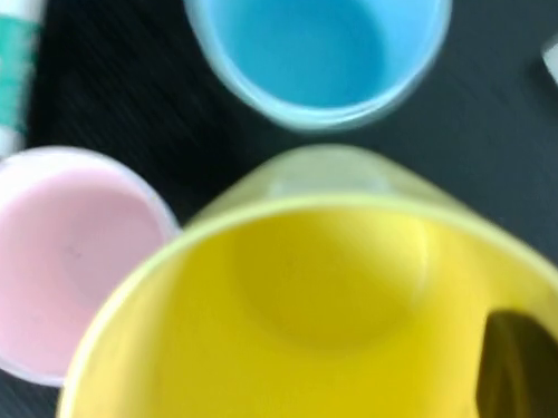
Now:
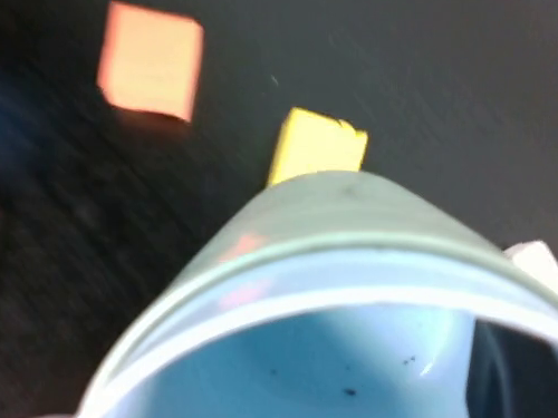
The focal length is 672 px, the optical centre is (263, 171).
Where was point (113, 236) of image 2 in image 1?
[167, 18]
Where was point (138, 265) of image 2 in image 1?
[193, 47]
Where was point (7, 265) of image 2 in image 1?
[63, 44]
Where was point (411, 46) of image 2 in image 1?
out of view
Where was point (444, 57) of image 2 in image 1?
out of view
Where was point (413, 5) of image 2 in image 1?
out of view
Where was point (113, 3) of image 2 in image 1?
out of view
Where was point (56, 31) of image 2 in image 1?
out of view
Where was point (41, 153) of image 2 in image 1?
out of view
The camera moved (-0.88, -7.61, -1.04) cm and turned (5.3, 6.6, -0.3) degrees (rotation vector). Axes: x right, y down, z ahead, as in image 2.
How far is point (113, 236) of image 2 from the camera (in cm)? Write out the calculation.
Match in image 1: (167, 18)
Lens distortion: small
With the camera's turn undone = (167, 18) rotated by (-5.3, -6.6, 0.3) degrees = (89, 79)
Parallax in y = 79 − 236 = -157 px
Pixels from centre = 79 − 171 = -92 px
Depth = (focal length × move down − pixels from centre × move ahead) / parallax = (672 × (-7.61) − (-92) × (-1.04)) / (-157) = (-5113.92 − 95.68) / (-157) = -5209.6 / (-157) = 33.2 cm
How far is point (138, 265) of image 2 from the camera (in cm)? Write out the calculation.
Match in image 1: (193, 47)
Lens distortion: small
With the camera's turn undone = (193, 47) rotated by (-5.3, -6.6, 0.3) degrees = (115, 108)
Parallax in y = 108 − 265 = -157 px
Pixels from centre = 108 − 171 = -63 px
Depth = (focal length × move down − pixels from centre × move ahead) / parallax = (672 × (-7.61) − (-63) × (-1.04)) / (-157) = (-5113.92 − 65.52) / (-157) = -5179.44 / (-157) = 33.0 cm
